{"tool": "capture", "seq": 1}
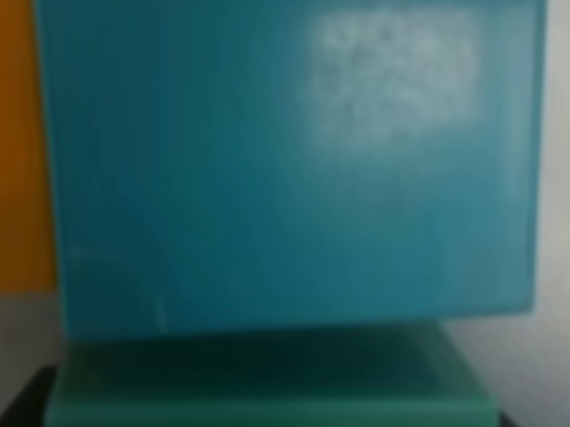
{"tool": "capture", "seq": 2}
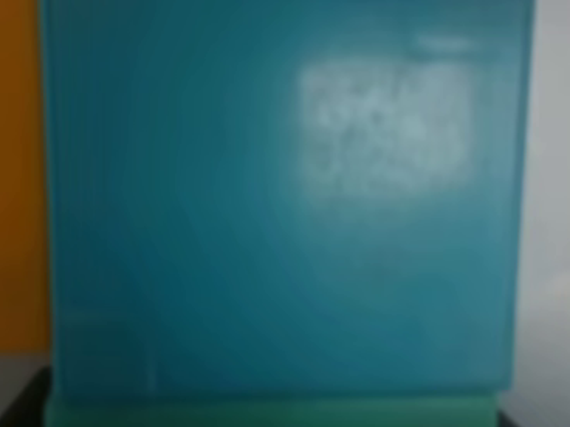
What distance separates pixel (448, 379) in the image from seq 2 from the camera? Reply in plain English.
The depth is 8.8 centimetres.
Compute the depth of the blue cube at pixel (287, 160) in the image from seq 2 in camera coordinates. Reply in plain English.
Estimated at 8.2 centimetres.
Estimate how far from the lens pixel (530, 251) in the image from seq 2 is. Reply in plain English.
The camera is 14.4 centimetres from pixel (530, 251) in the image from seq 2.
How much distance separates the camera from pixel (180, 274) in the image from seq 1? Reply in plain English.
Roughly 8.2 centimetres.
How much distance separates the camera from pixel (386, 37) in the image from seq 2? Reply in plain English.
Pixel (386, 37) in the image from seq 2 sits about 8.1 centimetres away.
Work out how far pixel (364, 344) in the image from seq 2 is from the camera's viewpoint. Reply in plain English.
About 8.6 centimetres.
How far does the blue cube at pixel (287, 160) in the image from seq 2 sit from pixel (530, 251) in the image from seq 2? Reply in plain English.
Best guess: 7.3 centimetres.
